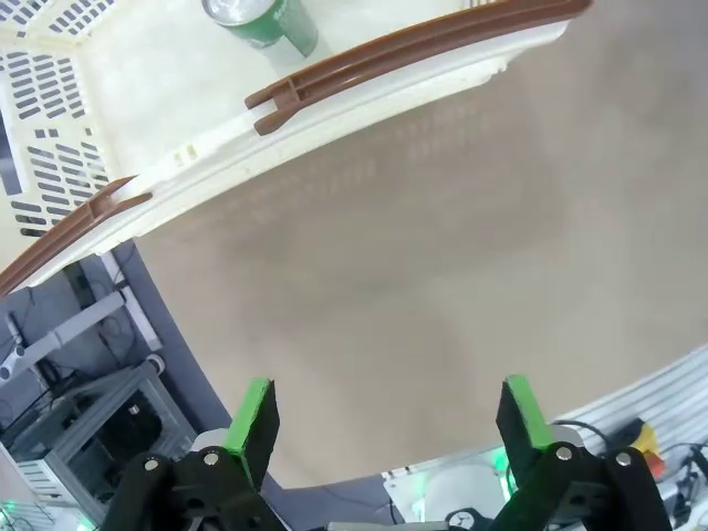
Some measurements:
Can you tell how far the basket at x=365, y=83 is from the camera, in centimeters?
14.3 cm

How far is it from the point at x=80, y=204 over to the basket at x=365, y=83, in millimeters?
295 mm

